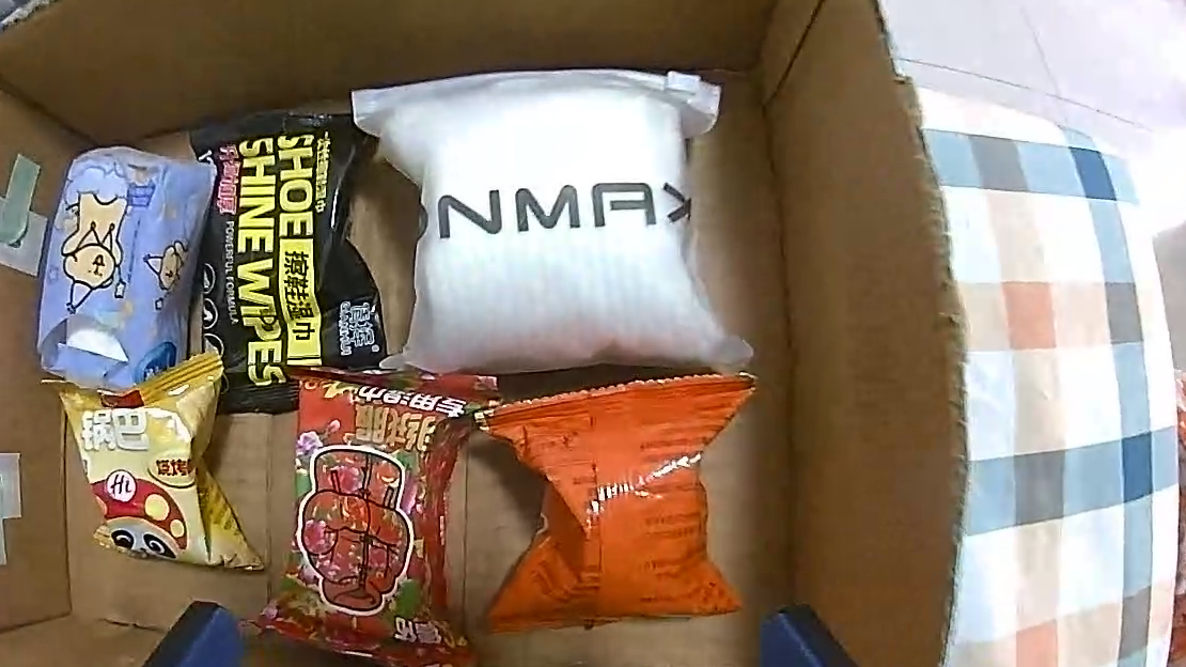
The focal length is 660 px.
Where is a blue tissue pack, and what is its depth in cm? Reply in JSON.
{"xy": [120, 256], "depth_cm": 21.2}
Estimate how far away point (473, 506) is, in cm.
25.1
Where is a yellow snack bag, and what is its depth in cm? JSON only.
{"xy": [157, 480], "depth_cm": 22.4}
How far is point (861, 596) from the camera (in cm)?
17.3
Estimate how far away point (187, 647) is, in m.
0.090
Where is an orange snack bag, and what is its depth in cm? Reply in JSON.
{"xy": [622, 501], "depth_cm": 19.7}
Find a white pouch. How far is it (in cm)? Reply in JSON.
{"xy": [558, 234], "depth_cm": 19.3}
